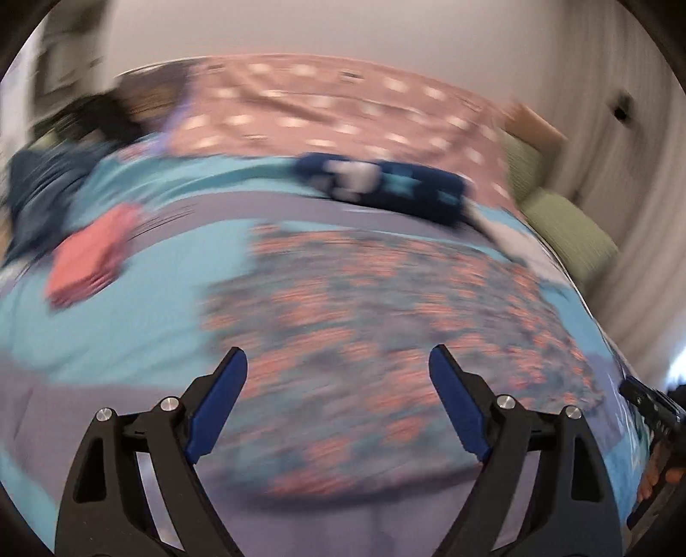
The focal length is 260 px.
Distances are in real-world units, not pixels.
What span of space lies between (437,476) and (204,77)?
134.5 centimetres

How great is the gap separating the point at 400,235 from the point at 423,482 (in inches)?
12.33

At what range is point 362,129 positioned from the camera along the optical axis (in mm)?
884

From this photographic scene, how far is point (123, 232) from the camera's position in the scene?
14.87 inches

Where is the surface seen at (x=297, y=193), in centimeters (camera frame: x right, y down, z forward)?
(-8.7, -17.4, 51.2)

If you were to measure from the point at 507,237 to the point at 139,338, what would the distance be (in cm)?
59.5

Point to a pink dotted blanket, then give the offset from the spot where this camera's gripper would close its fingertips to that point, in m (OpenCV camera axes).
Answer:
(343, 107), offset (0.015, -0.718, 0.760)

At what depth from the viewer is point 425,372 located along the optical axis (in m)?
0.205

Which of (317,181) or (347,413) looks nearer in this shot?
(347,413)

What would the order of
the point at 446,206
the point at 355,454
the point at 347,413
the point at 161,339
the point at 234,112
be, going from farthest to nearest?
the point at 234,112
the point at 446,206
the point at 161,339
the point at 347,413
the point at 355,454

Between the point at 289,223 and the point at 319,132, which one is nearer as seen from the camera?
the point at 289,223

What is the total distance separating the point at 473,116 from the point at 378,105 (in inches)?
19.00

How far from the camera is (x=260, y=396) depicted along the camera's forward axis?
16.1 cm

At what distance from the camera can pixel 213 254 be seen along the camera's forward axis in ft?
0.923

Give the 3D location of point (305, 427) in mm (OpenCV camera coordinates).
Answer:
(-22, 97, 152)

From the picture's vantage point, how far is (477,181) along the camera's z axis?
3.100 ft

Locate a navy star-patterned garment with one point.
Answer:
(386, 184)

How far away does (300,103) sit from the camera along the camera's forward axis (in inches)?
33.47

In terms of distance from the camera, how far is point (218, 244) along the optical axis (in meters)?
0.297
